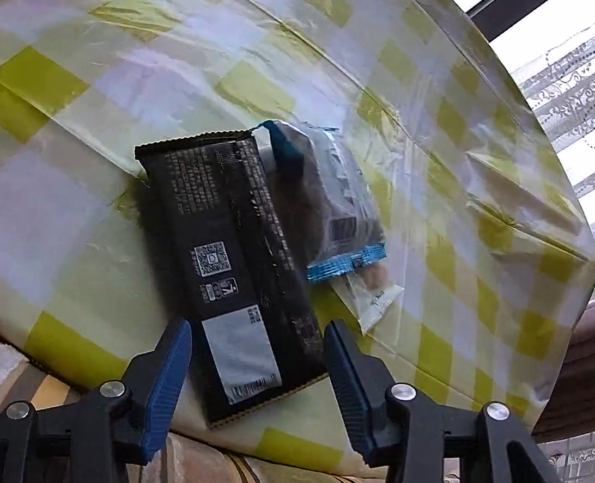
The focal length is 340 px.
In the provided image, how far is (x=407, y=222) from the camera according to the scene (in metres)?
0.289

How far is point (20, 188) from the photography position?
0.110m

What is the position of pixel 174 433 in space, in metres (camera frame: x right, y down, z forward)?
(-0.051, 0.085, 0.123)

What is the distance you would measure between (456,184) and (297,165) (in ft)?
1.005

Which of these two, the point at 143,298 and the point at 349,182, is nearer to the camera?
the point at 143,298

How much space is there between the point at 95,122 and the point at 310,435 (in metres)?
0.200

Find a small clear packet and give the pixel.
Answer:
(371,296)

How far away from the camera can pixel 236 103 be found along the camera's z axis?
212mm

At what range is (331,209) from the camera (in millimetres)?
170

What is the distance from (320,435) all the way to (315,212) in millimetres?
119

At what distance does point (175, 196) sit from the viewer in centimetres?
13.9

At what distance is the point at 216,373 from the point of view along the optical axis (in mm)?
129

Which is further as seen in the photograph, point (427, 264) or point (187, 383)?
point (427, 264)

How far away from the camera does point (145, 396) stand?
71mm

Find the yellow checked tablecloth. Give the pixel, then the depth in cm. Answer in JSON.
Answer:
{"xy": [55, 43], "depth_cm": 13.8}

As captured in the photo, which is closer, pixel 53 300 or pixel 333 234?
pixel 53 300

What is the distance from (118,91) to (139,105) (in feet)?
0.052

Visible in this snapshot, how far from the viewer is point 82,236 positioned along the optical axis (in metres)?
0.123

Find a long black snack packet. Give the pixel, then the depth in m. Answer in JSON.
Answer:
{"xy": [232, 277], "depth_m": 0.142}

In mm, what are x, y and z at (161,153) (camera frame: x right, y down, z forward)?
(-61, -40, 140)
